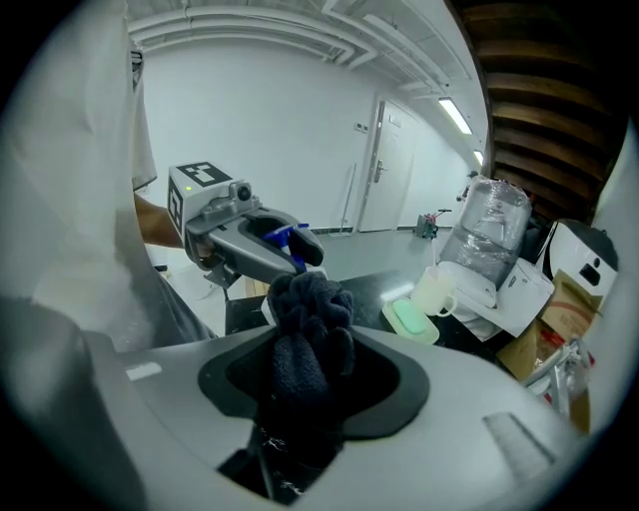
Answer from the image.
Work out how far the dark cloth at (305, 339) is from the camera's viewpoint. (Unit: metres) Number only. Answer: 0.08
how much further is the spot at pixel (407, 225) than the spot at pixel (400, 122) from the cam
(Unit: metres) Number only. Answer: 1.13
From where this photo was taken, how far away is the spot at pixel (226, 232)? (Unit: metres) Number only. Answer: 0.13
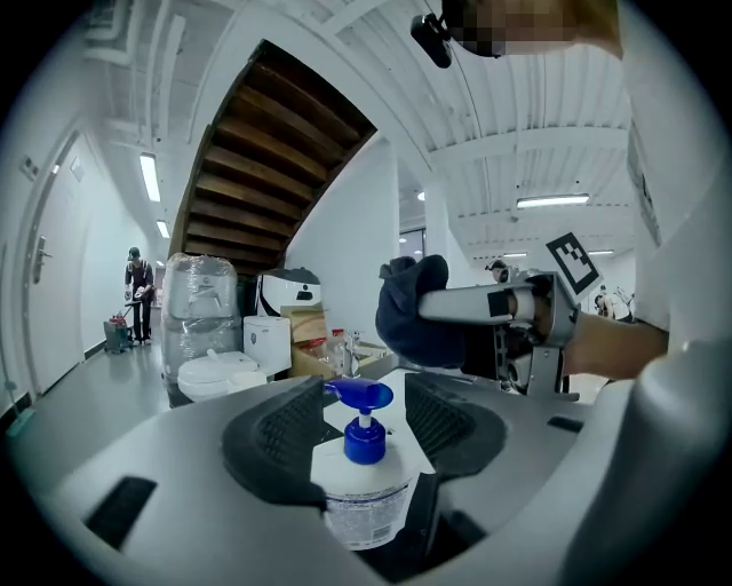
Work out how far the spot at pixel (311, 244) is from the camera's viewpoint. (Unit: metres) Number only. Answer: 1.93
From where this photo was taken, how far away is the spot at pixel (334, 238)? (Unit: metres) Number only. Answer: 1.69
